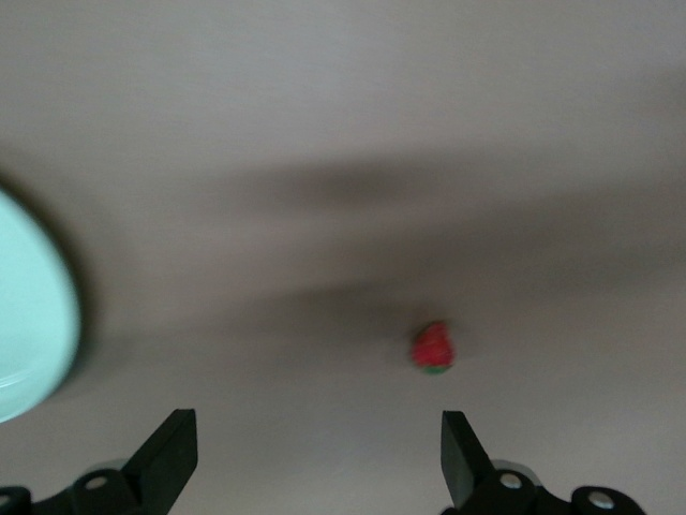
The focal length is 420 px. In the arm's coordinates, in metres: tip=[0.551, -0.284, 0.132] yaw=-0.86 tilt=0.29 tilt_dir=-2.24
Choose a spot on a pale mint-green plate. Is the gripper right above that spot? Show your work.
Pale mint-green plate: pixel (39, 299)
Where the gripper would land: (319, 278)
Offset right in the image ≈ -0.189 m
Offset up in the image ≈ -0.002 m
Image right, in the arm's axes = (cos(yaw), sin(yaw)) = (cos(-0.86), sin(-0.86)) = (0.652, -0.758)
Image up, in the arm's axes = (-sin(yaw), cos(yaw)) = (0.758, 0.652)
Move = offset right · image right + offset up · image up = -0.189 · (0.652, -0.758) + (-0.002) · (0.758, 0.652) = (-0.125, 0.142) m
Target = tip + move = (0.551, -0.284) + (-0.125, 0.142) = (0.426, -0.142) m
Distance to move = √((-0.125)² + 0.142²) = 0.189 m
Lined up (within 0.02 m)? 0.189 ≥ 0.02, so no
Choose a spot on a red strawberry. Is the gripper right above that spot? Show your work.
Red strawberry: pixel (432, 346)
Where the gripper would land: (319, 278)
Offset right in the image ≈ 0.080 m
Offset up in the image ≈ -0.050 m
Image right, in the arm's axes = (cos(yaw), sin(yaw)) = (cos(-0.86), sin(-0.86)) = (0.652, -0.758)
Image up, in the arm's axes = (-sin(yaw), cos(yaw)) = (0.758, 0.652)
Move = offset right · image right + offset up · image up = 0.080 · (0.652, -0.758) + (-0.050) · (0.758, 0.652) = (0.014, -0.093) m
Target = tip + move = (0.551, -0.284) + (0.014, -0.093) = (0.565, -0.377) m
Distance to move = √(0.014² + (-0.093)²) = 0.094 m
Lined up (within 0.02 m)? 0.094 ≥ 0.02, so no
